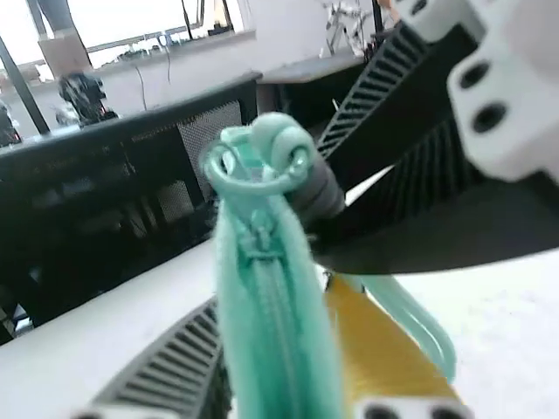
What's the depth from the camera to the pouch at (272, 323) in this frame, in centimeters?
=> About 7.9 centimeters from the camera.
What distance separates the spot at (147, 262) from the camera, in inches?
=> Depth: 25.4 inches.
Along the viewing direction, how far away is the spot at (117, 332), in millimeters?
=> Estimated at 401 millimeters.
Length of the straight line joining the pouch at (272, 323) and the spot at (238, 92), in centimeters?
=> Looks like 60.5 centimeters.
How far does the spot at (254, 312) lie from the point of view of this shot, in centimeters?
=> Somewhere near 7.9 centimeters.
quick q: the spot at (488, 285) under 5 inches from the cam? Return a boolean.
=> false
